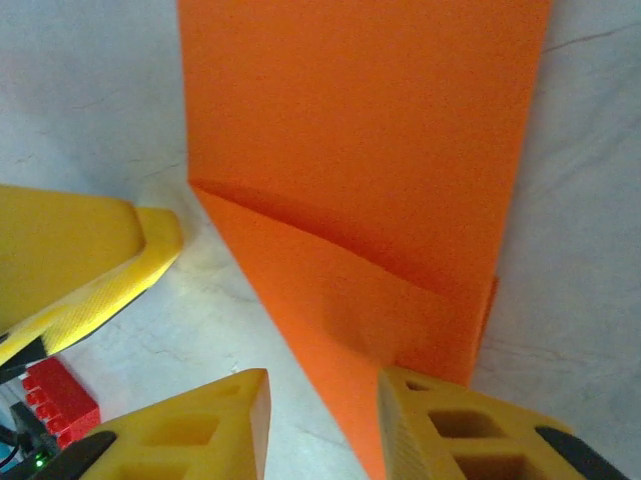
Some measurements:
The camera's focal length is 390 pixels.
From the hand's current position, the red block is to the left.
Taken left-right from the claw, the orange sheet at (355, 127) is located 0.7 centimeters right.
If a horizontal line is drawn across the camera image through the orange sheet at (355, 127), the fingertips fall below it.
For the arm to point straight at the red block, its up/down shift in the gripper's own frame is 14.1 centimeters down.
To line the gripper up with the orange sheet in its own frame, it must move 5.6 centimeters up.
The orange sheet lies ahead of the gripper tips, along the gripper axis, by 2.6 centimeters.
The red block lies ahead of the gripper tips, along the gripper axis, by 12.0 centimeters.
